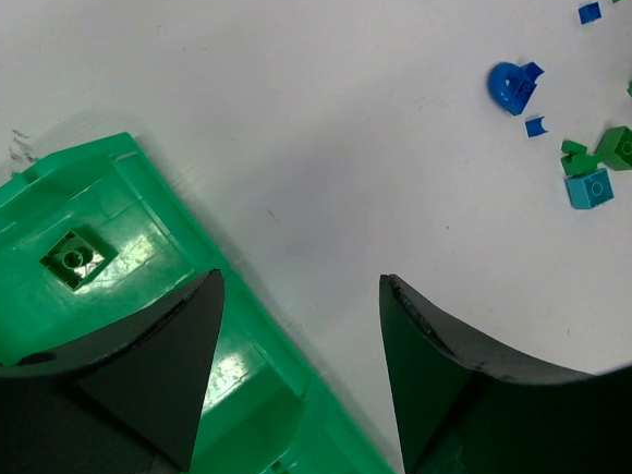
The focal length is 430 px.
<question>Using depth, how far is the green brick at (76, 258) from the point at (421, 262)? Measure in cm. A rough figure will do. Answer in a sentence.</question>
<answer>The green brick at (76, 258) and the point at (421, 262) are 28 cm apart.</answer>
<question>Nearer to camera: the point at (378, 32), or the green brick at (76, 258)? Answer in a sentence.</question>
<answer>Looking at the point at (378, 32) and the green brick at (76, 258), the camera sits closer to the green brick at (76, 258).</answer>
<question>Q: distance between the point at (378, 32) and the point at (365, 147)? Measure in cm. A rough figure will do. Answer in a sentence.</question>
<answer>A straight line from the point at (378, 32) to the point at (365, 147) would be 10 cm long.</answer>
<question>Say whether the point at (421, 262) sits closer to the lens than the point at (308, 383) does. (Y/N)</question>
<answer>N</answer>
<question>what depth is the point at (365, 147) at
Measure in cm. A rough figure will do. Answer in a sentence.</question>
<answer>From the lens, the point at (365, 147) is about 37 cm away.</answer>
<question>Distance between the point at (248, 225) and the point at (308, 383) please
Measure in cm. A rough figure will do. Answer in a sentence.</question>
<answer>The distance from the point at (248, 225) to the point at (308, 383) is 13 cm.</answer>
